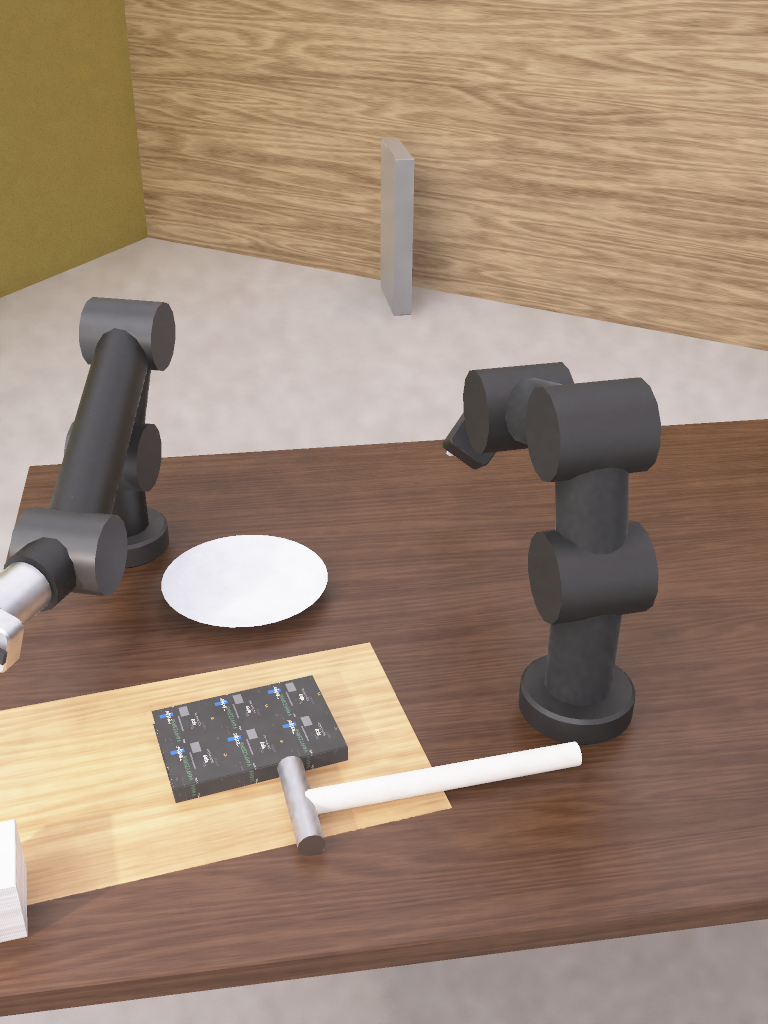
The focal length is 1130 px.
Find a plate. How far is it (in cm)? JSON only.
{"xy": [244, 581], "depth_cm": 145.4}
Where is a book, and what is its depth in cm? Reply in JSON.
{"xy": [246, 737], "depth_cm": 117.6}
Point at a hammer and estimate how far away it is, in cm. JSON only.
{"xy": [405, 785], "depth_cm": 111.4}
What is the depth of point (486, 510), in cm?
162.3
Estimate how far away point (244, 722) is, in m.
1.20
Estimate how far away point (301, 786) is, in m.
1.10
